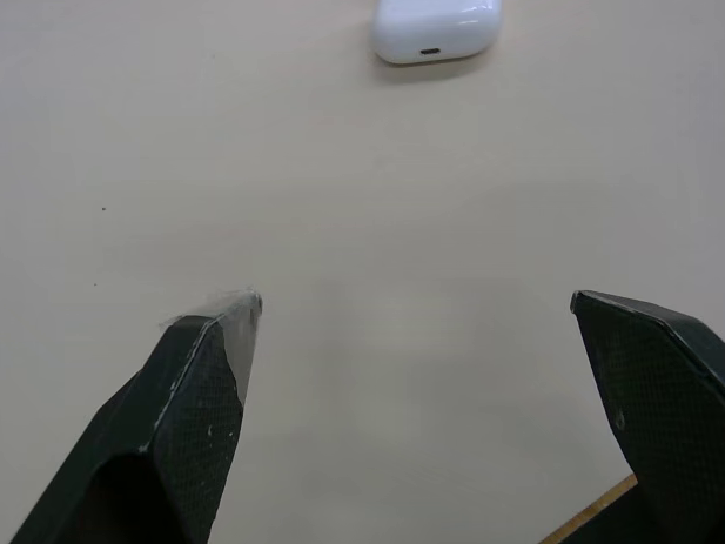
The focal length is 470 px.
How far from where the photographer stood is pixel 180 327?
7.3 cm

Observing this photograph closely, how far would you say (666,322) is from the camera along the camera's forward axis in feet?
0.234

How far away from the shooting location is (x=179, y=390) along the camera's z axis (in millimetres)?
62

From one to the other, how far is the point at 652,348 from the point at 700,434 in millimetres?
14

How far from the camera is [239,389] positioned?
84 mm

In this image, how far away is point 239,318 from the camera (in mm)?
87

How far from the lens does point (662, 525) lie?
7.0 centimetres

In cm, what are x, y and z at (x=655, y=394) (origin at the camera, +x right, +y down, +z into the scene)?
(4.6, 1.9, 7.1)

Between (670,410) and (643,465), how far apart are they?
1.4cm

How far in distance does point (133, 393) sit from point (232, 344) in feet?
0.070

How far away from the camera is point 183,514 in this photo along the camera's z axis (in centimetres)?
6.1

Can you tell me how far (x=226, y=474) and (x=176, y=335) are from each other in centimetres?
2.5

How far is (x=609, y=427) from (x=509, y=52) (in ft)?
0.457

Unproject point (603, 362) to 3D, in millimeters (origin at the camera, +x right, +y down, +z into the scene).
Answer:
(46, 17, 88)

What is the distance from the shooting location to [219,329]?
7.6 cm

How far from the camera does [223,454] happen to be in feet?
0.246

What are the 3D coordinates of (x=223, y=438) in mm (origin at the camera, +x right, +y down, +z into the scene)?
(-23, 27, 75)

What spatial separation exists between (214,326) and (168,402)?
0.017 metres
